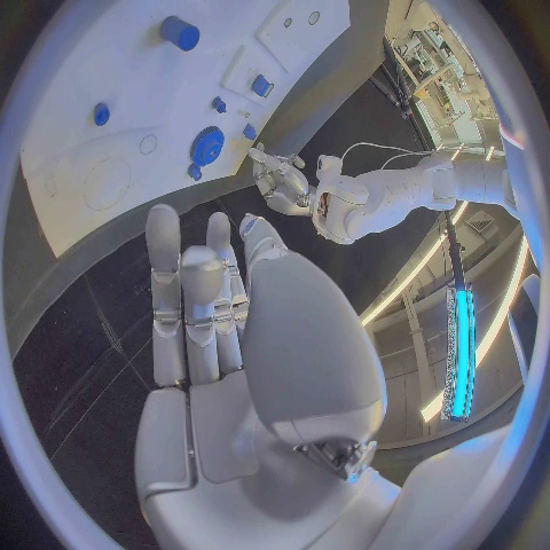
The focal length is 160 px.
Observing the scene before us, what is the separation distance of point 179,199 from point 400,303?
3436 mm

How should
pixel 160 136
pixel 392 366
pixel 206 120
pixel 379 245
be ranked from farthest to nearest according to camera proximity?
pixel 392 366, pixel 379 245, pixel 206 120, pixel 160 136

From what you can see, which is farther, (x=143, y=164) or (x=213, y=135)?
(x=213, y=135)

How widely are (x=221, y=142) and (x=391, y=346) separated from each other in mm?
3258

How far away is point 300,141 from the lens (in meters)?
0.527

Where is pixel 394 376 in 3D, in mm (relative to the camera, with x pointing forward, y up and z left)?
(2014, -1463, -2258)

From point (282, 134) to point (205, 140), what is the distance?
11.29 inches

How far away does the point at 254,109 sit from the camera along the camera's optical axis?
8.67 inches

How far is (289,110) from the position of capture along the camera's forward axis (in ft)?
0.960

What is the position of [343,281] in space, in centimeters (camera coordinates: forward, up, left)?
(105.8, -3.6, -54.0)

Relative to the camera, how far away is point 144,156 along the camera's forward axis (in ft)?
0.437

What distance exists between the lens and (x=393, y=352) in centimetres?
208.8

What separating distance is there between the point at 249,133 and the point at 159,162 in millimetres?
172

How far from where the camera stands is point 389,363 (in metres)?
2.167

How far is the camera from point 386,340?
7.601ft

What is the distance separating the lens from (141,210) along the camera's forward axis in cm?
19.5

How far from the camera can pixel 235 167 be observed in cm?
35.6

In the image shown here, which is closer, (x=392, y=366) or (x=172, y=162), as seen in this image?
(x=172, y=162)

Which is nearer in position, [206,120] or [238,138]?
[206,120]

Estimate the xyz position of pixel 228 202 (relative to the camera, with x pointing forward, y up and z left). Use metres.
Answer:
(0.940, 0.379, 0.265)

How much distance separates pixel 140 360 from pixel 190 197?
61.6cm

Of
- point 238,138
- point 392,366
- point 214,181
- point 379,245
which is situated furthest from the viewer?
point 392,366

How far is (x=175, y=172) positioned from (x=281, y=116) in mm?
265
